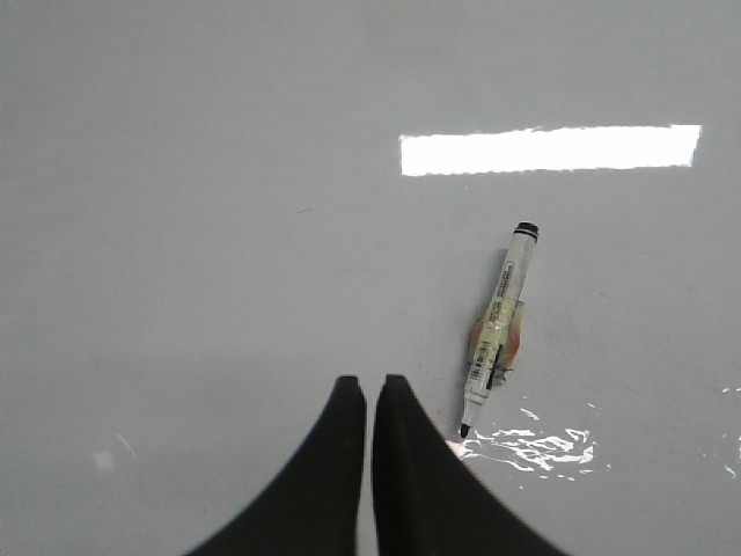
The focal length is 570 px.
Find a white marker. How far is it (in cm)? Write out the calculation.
Pixel: (498, 319)
Edge pixels: (479, 406), (528, 223)
Size in the image = sqrt((528 - 479)^2 + (406 - 223)^2) = 189 px
True size ≈ 12.0 cm
Distance = focal length * true size / size in the image = 570 * 12.0 / 189 = 36.2 cm
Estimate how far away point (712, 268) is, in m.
0.379
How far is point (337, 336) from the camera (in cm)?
37.0
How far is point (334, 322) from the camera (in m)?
0.372
